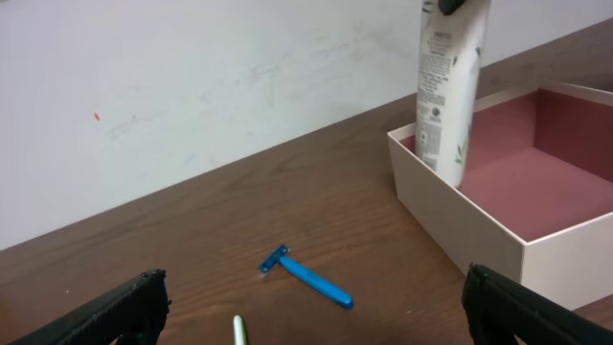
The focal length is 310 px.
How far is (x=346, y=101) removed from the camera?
626 mm

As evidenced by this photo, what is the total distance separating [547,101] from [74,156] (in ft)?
2.323

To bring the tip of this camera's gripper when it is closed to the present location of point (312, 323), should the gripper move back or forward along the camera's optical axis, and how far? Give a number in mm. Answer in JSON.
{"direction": "forward", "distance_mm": 181}

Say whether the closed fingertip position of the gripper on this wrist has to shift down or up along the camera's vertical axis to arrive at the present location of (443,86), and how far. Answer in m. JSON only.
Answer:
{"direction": "up", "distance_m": 0.107}

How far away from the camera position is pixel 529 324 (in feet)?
0.221

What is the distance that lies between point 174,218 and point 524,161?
49.9 cm

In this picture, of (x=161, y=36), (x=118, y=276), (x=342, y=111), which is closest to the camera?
(x=118, y=276)

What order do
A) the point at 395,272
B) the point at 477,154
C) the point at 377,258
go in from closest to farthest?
the point at 395,272, the point at 377,258, the point at 477,154

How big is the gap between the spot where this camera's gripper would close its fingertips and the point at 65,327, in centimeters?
5.8

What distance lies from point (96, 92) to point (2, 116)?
14.4 cm

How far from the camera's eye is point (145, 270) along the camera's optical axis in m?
0.409

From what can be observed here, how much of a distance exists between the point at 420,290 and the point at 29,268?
58.9 cm

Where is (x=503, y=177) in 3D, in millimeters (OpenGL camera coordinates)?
(228, -6, -360)

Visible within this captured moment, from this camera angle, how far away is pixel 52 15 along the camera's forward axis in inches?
17.84

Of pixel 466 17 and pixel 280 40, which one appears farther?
pixel 280 40

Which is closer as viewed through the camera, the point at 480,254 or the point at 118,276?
the point at 480,254

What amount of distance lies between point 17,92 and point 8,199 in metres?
0.199

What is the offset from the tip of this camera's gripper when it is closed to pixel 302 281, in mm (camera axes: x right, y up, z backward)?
(-5, -77, -224)

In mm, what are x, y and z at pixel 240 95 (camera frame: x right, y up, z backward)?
(-123, 142, -569)

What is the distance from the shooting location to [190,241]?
0.432 m

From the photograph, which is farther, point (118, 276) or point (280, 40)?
point (280, 40)

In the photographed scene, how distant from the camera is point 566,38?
2.247 ft

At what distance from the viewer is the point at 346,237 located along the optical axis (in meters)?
0.356

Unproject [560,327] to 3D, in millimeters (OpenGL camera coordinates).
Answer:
(49, -30, -60)

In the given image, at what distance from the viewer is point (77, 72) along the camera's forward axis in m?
0.490

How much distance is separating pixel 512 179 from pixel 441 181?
0.517ft

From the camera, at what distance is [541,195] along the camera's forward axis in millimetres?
320
